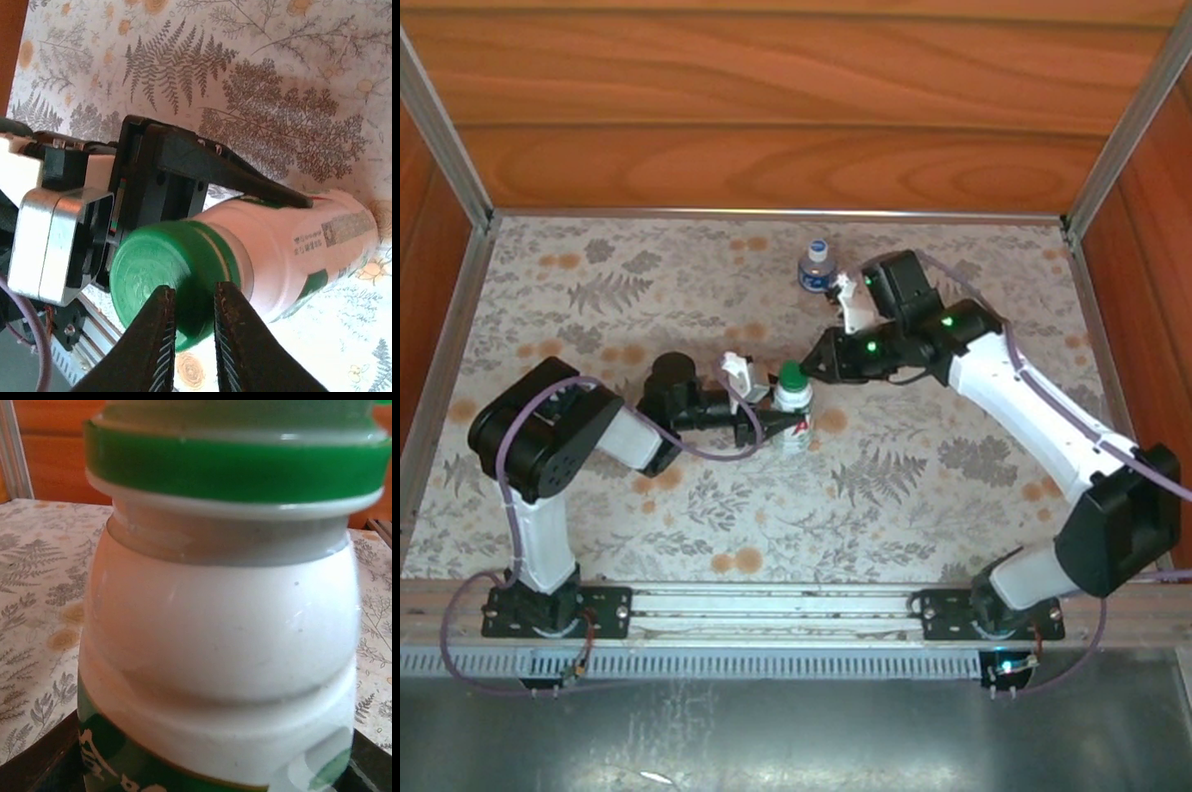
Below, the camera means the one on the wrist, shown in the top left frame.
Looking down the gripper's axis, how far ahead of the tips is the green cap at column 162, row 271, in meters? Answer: approximately 0.007 meters
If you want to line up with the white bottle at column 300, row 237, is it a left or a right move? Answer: right
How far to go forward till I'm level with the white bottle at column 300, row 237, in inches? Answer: approximately 1.8 inches
